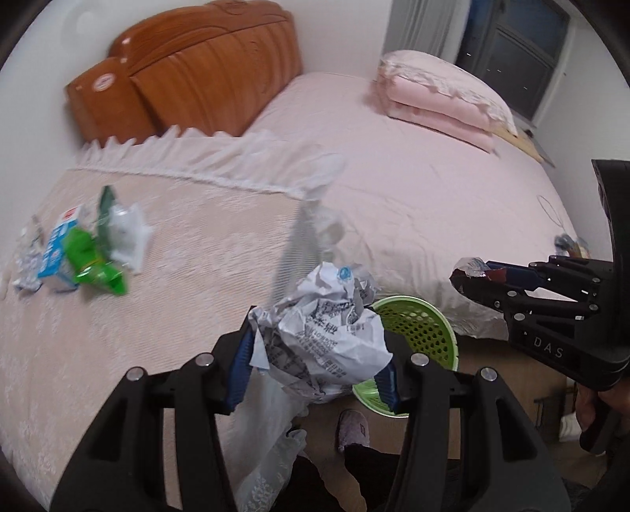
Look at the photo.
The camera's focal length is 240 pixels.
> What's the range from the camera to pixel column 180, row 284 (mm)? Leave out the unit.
200
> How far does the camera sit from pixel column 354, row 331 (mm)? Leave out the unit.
82
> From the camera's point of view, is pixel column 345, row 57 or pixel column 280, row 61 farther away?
pixel column 345, row 57
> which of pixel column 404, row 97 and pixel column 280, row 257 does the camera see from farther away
pixel column 404, row 97
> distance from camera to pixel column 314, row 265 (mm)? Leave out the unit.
313
